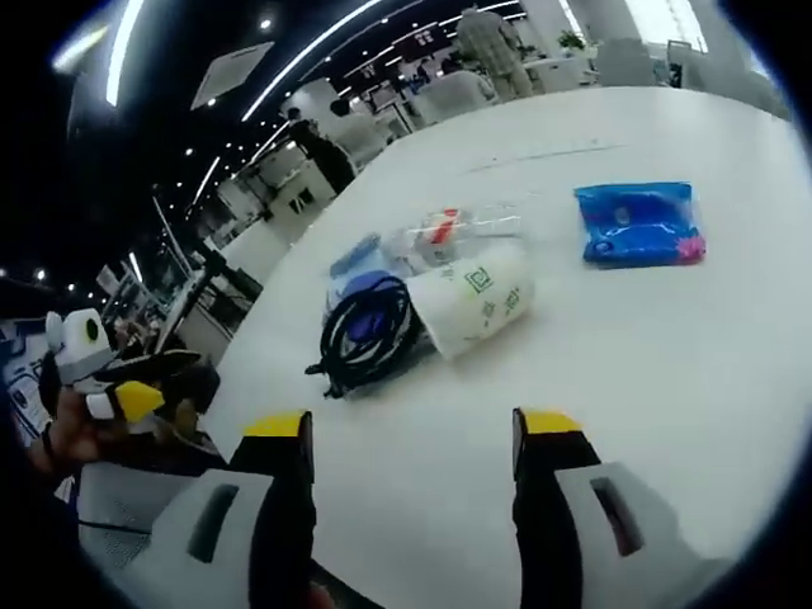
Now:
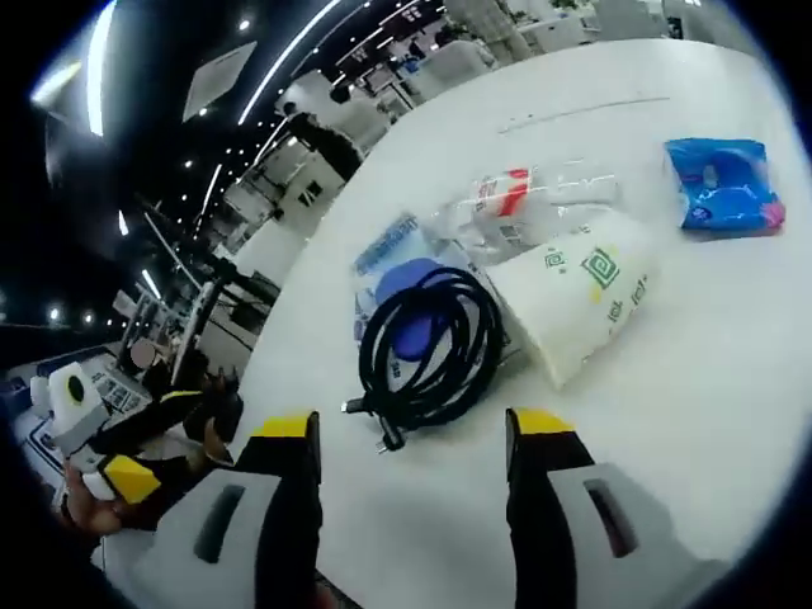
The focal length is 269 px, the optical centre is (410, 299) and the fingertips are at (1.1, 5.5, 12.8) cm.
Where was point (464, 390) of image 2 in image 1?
[387, 359]
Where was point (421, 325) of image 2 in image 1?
[368, 318]
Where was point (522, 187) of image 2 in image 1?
[449, 223]
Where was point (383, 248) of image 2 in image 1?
[353, 259]
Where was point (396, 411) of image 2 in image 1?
[341, 374]
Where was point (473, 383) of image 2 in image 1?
[393, 356]
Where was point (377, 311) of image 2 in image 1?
[338, 306]
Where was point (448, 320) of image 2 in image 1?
[385, 313]
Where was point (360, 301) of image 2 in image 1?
[330, 299]
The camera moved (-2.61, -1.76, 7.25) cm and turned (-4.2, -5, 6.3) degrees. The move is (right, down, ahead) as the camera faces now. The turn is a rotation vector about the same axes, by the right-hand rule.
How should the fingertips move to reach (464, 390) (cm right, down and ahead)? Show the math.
Match in image 1: (387, 359)
Lens distortion: small
Without the rotation = (387, 359) rotated by (4.2, 5, -6.3) degrees = (416, 339)
Disparity in y = 339 - 390 = -51 px
Pixels from centre = 339 - 299 = 40 px
Depth = (focal length * move down - pixels from centre * move ahead) / disparity = (269 * (-1.76) - 40 * 7.25) / (-51) = (-473.44 - 290) / (-51) = -763.44 / (-51) = 15.0 cm
Right of the camera ≈ 3.2 cm
Down from the camera ≈ 5.4 cm
From the fingertips = (right, down, depth) - fingertips = (3.2, 5.4, 15.0) - (1.1, 5.5, 12.8) = (2.1, -0.1, 2.2) cm
Between the fingers? no
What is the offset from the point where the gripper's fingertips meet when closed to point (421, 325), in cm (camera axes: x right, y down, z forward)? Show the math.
Match in image 1: (368, 318)
Lens distortion: small
Without the rotation = (368, 318) rotated by (4.2, 5, -6.3) degrees = (393, 301)
Disparity in x = 393 - 421 = -28 px
Pixels from centre = 393 - 410 = -17 px
Depth = (focal length * move right - pixels from centre * move ahead) / disparity = (269 * (-2.61) - (-17) * 7.25) / (-28) = (-702.09 - (-123.25)) / (-28) = -578.84 / (-28) = 20.7 cm
Right of the camera = (x - centre x) * depth / focal length = (421 - 410) * 20.7 / 269 = 0.8 cm
Down from the camera = (y - centre y) * depth / focal length = (325 - 299) * 20.7 / 269 = 2.0 cm
From the fingertips = (right, down, depth) - fingertips = (0.8, 2.0, 20.7) - (1.1, 5.5, 12.8) = (-0.3, -3.5, 7.9) cm
Between the fingers? no
